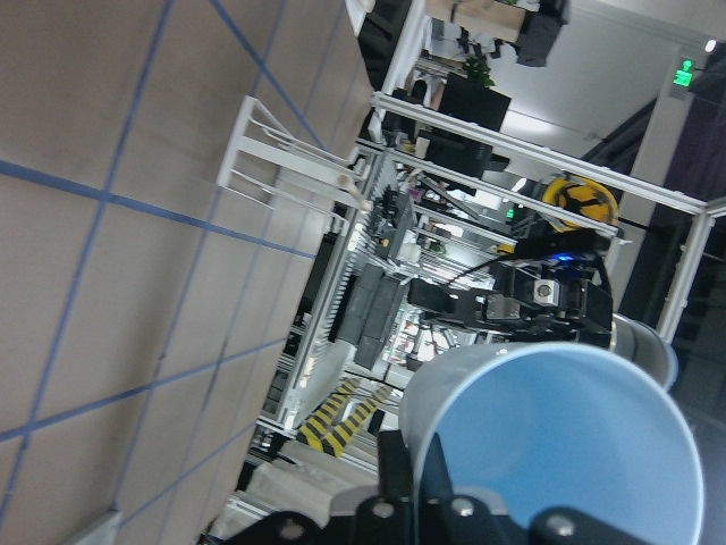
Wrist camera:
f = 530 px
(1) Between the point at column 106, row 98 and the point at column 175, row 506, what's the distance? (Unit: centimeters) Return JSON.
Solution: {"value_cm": 86.5}
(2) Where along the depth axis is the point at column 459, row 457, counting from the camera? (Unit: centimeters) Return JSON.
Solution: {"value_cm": 20.5}
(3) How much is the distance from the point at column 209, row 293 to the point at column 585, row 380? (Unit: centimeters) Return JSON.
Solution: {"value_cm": 74.5}
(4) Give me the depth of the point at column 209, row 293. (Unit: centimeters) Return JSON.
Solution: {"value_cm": 84.1}
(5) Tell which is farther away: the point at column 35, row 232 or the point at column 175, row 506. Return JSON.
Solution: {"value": "point at column 175, row 506"}
